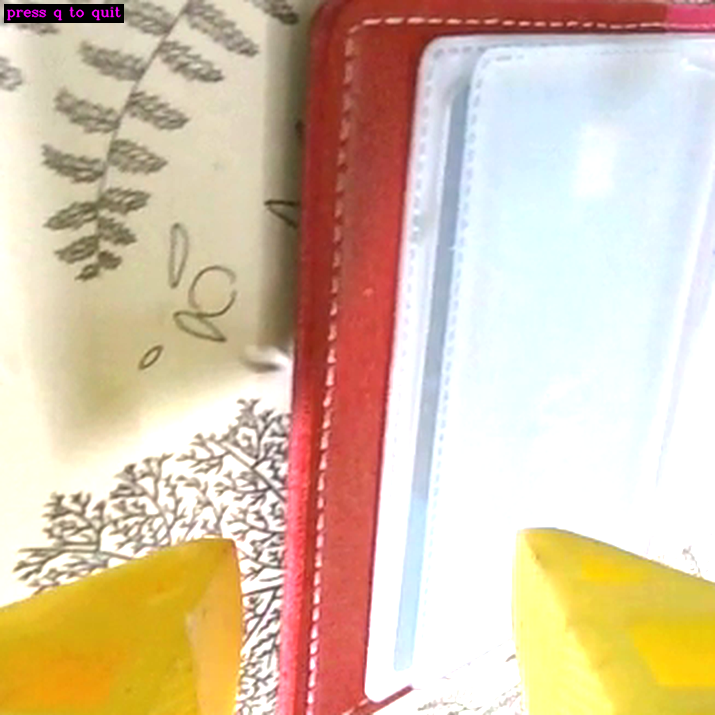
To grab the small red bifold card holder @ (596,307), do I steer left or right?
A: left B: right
B

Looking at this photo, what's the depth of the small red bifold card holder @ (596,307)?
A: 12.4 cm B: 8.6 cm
A

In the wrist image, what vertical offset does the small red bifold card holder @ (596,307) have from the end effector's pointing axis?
up by 1.2 cm

